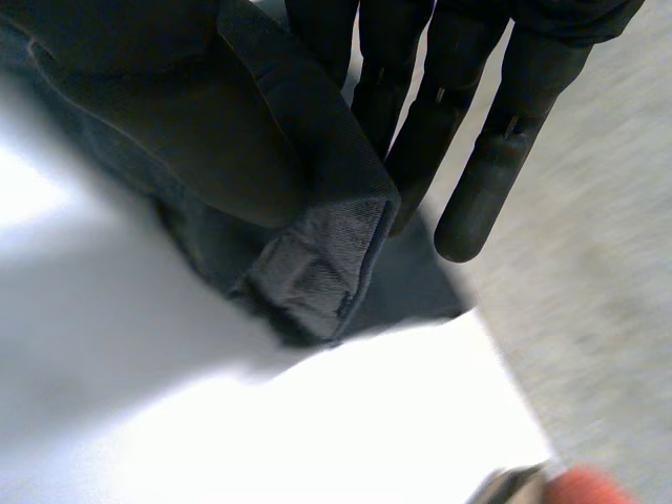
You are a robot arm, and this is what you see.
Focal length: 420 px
please estimate depth for pixel x=384, y=413
Answer:
25.6 cm
What's the distance between pixel x=27, y=373 and pixel x=470, y=126?
Answer:
53.7 cm
camera to pixel x=27, y=373 distance pls
Answer:
12.1 cm
Check: pixel x=470, y=126 nearer than 20 cm to camera? Yes or no?
Answer:
no
